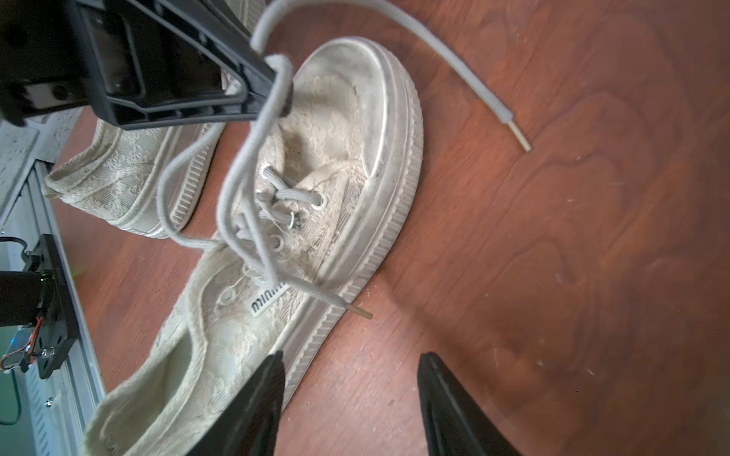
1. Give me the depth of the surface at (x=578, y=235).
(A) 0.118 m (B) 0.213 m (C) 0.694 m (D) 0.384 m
(A)
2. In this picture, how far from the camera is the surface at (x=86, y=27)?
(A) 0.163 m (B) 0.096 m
(B)
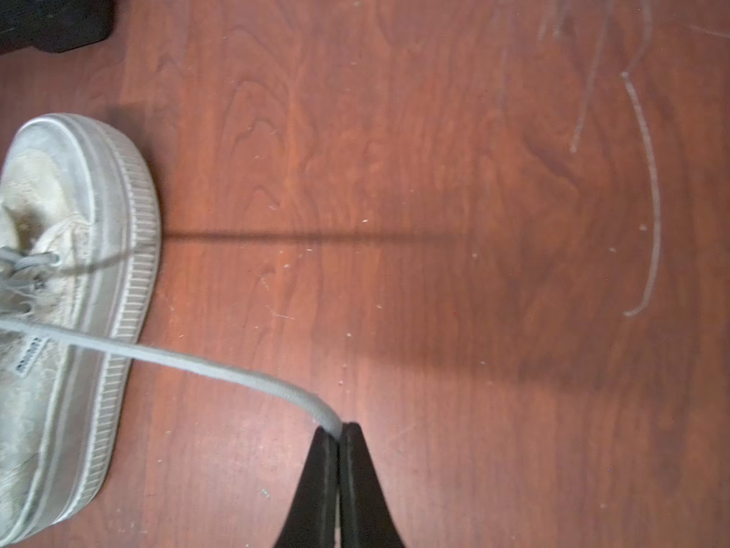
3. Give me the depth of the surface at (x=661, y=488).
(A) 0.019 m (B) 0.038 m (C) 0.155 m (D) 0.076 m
(C)
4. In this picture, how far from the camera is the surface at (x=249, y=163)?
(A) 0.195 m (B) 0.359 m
(A)
